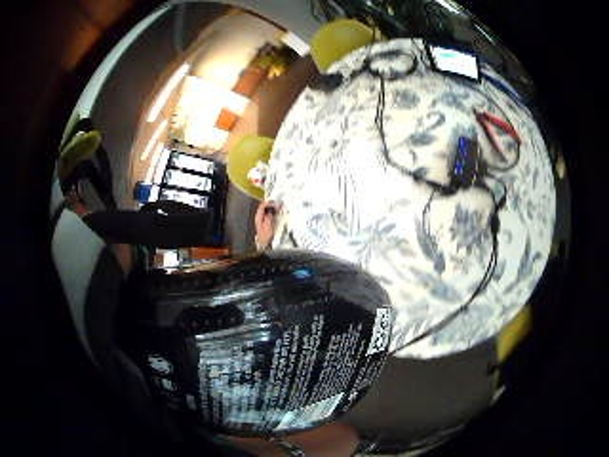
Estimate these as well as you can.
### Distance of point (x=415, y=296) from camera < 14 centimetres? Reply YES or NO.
NO

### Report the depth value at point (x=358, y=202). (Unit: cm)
28.7 centimetres

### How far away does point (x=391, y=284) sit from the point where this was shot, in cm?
22.6 centimetres

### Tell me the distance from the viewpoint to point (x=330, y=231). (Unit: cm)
32.6 centimetres

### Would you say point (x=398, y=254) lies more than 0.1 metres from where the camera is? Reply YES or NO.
YES

